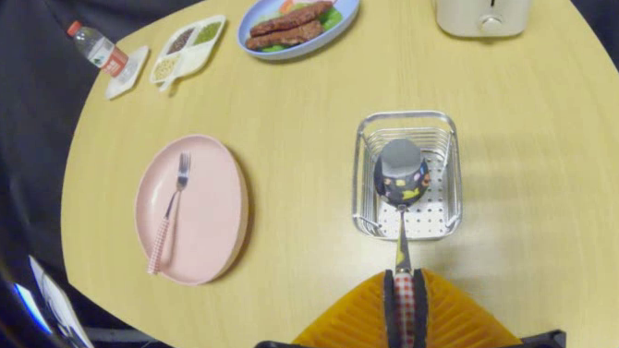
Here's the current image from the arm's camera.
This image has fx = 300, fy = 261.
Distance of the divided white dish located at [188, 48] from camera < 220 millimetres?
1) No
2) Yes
1
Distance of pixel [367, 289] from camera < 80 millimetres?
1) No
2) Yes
1
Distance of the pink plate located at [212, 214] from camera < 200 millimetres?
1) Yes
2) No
2
